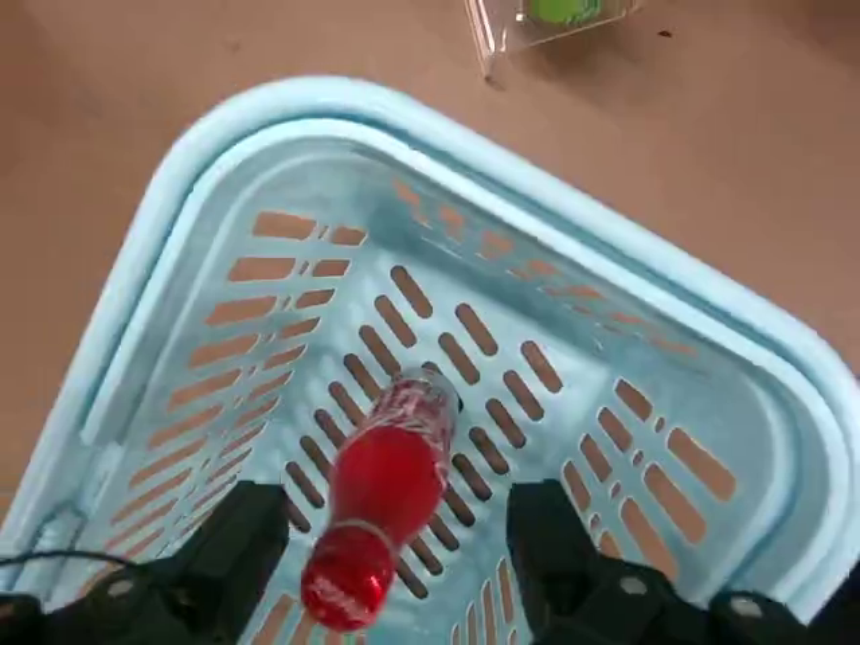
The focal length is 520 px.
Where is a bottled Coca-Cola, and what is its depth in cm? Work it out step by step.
Pixel: (383, 491)
Endpoints: (330, 471), (427, 524)
Size in pixels = sqrt((427 - 330)^2 + (524 - 471)^2) = 111 px
Physical size: about 4.6 cm
Distance = focal length * physical size / size in pixels = 520 * 4.6 / 111 = 21.5 cm
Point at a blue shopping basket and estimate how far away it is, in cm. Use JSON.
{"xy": [163, 202], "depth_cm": 15.1}
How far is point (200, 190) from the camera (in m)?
0.15
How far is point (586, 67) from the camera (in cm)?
30.0
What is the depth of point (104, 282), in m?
0.35
